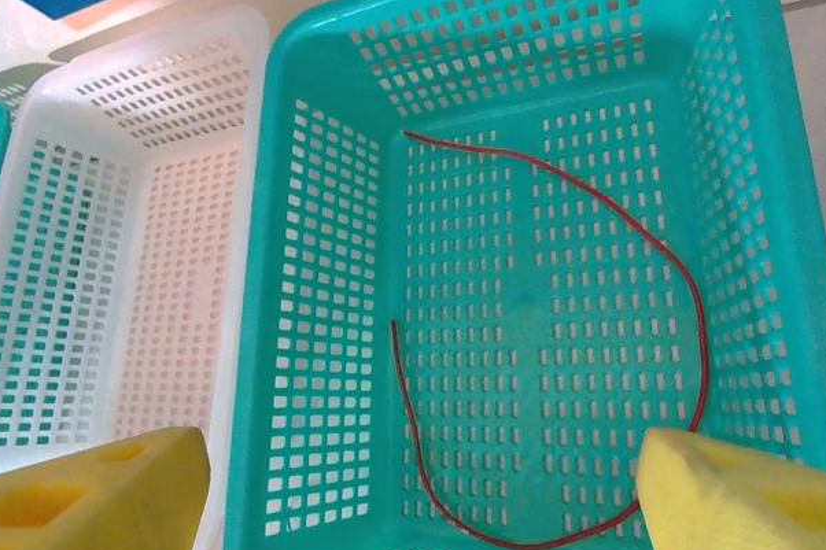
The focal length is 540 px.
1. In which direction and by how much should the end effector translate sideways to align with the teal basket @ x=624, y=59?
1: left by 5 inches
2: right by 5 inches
2
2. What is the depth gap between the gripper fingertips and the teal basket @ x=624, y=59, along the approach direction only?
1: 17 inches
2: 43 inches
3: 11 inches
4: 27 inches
3
